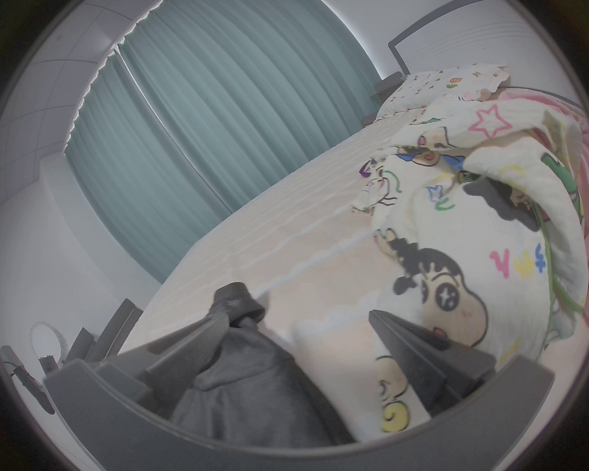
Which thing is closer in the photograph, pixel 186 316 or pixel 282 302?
pixel 282 302

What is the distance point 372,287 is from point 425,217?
0.212 feet

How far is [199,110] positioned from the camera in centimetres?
92.3

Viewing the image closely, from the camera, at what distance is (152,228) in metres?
1.41

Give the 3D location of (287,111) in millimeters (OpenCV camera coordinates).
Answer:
(-51, -928, 1004)

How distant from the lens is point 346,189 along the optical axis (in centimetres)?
27.4

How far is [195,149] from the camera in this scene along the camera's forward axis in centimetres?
107.5

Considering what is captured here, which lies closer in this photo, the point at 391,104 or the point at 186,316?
the point at 186,316

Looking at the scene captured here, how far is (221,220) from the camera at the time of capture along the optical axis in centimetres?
140.8

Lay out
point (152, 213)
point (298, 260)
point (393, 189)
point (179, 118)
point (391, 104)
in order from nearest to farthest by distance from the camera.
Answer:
point (393, 189)
point (298, 260)
point (391, 104)
point (179, 118)
point (152, 213)

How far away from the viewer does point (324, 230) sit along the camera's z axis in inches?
8.35

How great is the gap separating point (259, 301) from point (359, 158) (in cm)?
40.6

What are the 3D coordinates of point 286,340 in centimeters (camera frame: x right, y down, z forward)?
(-0.7, 8.6, 11.6)

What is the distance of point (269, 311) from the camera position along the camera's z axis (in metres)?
0.15

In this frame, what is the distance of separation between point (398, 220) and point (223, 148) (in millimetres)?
1373

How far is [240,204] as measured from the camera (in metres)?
1.35

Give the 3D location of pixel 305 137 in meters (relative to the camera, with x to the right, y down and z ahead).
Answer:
(0.089, -0.757, 1.110)

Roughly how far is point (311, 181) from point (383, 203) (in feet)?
1.20

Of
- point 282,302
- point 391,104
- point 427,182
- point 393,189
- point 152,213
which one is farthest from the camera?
point 152,213

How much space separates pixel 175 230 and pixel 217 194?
0.68 meters

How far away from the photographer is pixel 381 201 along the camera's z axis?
13.3cm

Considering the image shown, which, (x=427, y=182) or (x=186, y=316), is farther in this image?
(x=186, y=316)

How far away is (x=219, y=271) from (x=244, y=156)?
3.648 ft
